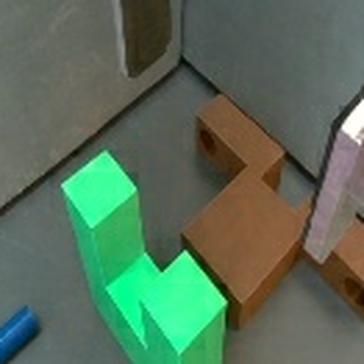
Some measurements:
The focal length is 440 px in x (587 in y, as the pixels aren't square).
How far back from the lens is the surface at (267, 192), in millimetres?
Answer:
324 millimetres.
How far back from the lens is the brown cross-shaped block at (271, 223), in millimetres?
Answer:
310 millimetres.
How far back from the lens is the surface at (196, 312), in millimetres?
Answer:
200 millimetres.
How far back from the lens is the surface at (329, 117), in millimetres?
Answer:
339 millimetres.
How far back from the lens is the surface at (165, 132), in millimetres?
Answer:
402 millimetres.
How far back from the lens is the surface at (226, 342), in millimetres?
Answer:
298 millimetres.
